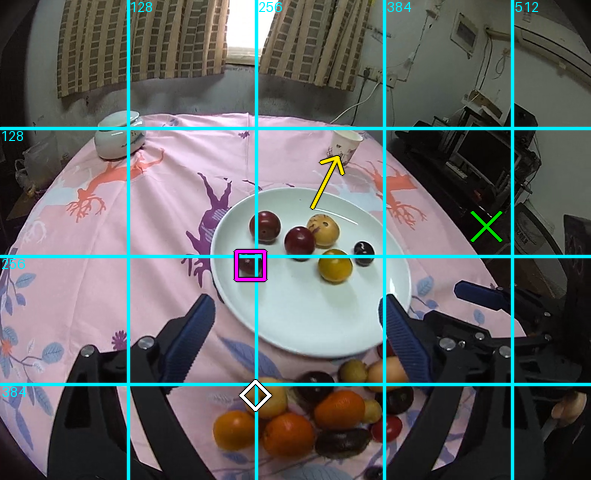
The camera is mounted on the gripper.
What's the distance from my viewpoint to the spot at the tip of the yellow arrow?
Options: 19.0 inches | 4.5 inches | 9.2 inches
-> 19.0 inches
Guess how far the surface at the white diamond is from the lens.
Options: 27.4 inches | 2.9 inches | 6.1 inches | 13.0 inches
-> 6.1 inches
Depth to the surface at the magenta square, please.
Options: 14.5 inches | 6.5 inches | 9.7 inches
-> 9.7 inches
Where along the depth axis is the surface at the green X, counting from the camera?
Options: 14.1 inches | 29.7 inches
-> 29.7 inches
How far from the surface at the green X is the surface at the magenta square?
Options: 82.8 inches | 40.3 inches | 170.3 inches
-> 40.3 inches
